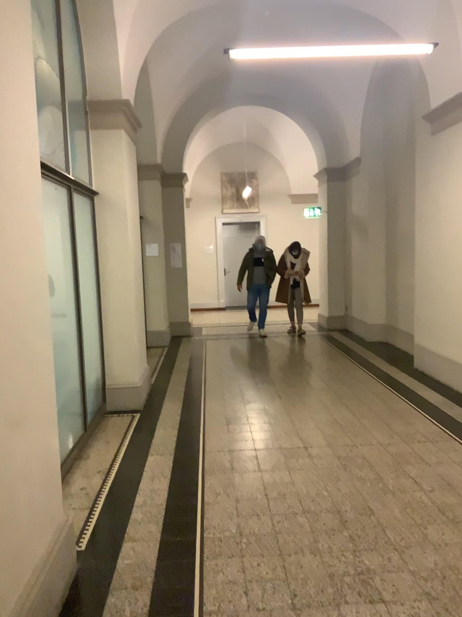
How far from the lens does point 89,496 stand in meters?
3.32

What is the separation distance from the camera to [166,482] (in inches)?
138

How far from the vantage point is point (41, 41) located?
11.8 ft

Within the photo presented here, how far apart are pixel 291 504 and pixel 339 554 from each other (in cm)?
56

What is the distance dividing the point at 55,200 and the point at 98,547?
2.38 meters

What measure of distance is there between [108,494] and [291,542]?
4.21ft

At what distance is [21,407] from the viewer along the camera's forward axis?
2008 mm

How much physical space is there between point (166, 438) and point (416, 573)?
234 centimetres

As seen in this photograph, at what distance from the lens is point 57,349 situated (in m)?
3.84

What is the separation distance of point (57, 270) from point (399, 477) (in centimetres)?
282

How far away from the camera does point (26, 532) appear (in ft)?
6.55

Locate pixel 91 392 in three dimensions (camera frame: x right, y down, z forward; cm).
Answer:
(-131, 86, 486)

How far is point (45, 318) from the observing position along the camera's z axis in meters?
2.14

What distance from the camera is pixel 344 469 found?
3605 millimetres

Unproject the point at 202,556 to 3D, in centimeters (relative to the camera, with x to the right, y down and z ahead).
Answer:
(-14, 132, 266)

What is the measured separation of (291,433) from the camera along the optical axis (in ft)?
14.1

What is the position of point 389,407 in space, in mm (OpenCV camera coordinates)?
(1512, 998, 4855)
